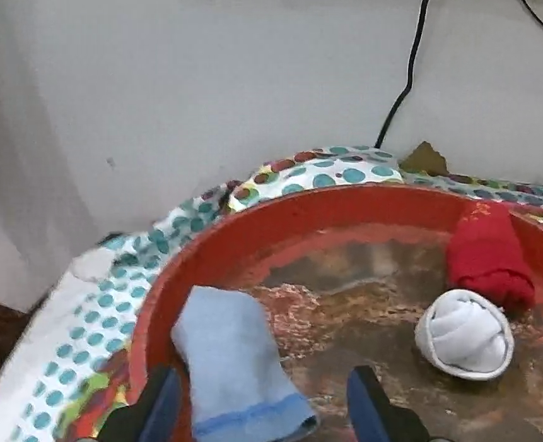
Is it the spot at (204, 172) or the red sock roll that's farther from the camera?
the spot at (204, 172)
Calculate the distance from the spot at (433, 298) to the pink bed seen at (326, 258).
No pink bed in view, so I can't say.
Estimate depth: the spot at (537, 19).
0.339 meters
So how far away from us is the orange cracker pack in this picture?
I can't tell, because I don't see any orange cracker pack.
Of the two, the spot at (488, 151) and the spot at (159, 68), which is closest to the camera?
the spot at (488, 151)
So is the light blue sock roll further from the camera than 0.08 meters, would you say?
yes
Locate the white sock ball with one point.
(465, 331)
